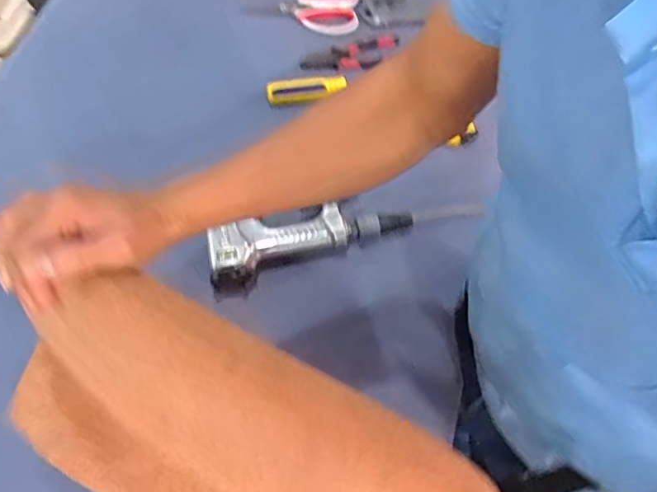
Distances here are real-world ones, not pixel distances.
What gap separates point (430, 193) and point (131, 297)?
0.447m

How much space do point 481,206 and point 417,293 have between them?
0.458ft

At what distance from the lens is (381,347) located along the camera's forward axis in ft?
2.118

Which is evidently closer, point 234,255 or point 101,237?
point 101,237

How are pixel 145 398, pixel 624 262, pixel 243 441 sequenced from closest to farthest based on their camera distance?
pixel 624 262
pixel 243 441
pixel 145 398

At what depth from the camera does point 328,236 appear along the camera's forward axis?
68.4 cm

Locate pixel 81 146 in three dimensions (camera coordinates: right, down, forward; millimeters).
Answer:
(-402, -162, 877)

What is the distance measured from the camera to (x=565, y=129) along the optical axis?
0.283 meters

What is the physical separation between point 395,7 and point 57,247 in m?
0.705

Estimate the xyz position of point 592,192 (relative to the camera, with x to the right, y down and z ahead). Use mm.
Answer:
(131, -27, 278)

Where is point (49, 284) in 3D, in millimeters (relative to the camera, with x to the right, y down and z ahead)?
(-186, 26, 359)

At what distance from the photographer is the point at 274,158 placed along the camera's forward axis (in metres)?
0.423

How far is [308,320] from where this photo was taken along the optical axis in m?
0.664

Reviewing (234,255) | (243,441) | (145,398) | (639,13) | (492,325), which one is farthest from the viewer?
(234,255)

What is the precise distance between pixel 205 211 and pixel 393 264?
32.9 cm

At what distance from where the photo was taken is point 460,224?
694mm

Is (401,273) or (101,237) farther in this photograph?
(401,273)

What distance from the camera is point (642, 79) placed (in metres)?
0.216

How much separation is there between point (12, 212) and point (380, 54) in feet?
1.960

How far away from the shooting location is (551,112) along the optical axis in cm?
28.8

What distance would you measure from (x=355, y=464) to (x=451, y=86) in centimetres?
26.6

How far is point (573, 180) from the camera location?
29.0 centimetres
